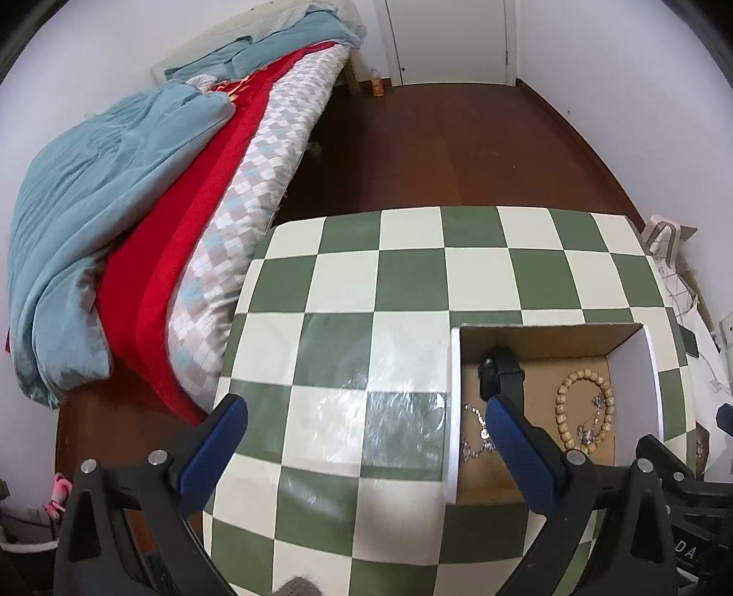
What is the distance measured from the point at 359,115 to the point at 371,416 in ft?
5.693

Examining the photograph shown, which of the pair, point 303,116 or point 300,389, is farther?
point 303,116

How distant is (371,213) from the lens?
1.211ft

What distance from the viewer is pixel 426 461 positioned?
0.697 feet

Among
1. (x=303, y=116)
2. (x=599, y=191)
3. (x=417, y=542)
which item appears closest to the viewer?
(x=417, y=542)

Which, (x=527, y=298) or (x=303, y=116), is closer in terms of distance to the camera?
(x=527, y=298)

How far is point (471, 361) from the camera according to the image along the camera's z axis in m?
0.241

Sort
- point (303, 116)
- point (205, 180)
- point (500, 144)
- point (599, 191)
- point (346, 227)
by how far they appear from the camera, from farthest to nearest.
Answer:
1. point (500, 144)
2. point (599, 191)
3. point (303, 116)
4. point (205, 180)
5. point (346, 227)

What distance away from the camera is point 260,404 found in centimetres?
26.5

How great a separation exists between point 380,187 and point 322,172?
31.7 centimetres

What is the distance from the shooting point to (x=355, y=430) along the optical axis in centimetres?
23.8

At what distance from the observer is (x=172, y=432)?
0.716m

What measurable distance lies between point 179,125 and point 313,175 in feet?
2.542

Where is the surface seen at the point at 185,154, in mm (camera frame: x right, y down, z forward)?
(-392, -318, 480)

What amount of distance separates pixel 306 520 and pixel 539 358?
0.855ft

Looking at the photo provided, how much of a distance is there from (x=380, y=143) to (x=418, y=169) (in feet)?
0.990

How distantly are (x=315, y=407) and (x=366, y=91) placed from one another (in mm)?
2173

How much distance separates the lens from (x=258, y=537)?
19.2 centimetres

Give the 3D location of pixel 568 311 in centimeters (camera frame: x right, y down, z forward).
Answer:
(21.3, 1.1, 25.1)

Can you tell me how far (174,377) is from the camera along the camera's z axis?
313mm

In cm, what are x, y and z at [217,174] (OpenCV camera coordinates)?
(-28.2, -23.8, 45.9)

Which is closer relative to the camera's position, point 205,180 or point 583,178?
point 205,180

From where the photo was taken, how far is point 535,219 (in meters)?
0.317
